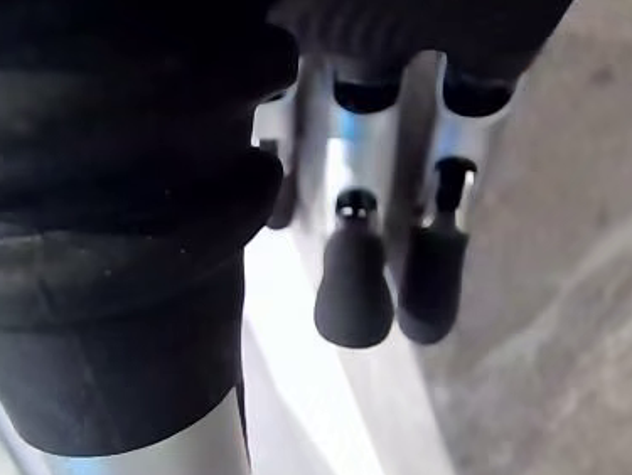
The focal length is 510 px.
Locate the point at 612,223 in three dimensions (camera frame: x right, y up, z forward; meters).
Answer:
(0.065, 0.003, 0.112)

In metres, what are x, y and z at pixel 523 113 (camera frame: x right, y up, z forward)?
(0.041, 0.025, 0.104)

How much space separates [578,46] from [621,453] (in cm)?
9.6

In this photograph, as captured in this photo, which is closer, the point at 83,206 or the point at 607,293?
the point at 83,206

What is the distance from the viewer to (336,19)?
71mm

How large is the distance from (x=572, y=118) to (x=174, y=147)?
8.8cm

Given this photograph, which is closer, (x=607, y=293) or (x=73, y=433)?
(x=73, y=433)

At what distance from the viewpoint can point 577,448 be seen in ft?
0.394

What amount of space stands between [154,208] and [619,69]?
0.100 m

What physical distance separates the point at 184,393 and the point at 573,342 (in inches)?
3.59

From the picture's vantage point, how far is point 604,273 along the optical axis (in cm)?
11.3

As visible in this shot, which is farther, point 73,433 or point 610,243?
point 610,243

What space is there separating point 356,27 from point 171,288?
0.045 meters

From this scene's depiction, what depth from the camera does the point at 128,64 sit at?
4.4 centimetres

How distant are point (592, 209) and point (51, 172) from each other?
105 millimetres

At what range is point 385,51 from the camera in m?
0.079

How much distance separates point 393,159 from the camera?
103 mm

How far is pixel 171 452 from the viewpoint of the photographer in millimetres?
66

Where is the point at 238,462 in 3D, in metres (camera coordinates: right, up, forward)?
(-0.012, -0.035, 0.077)

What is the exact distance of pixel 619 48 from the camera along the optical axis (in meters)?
0.106

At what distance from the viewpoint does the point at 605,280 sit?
114 millimetres
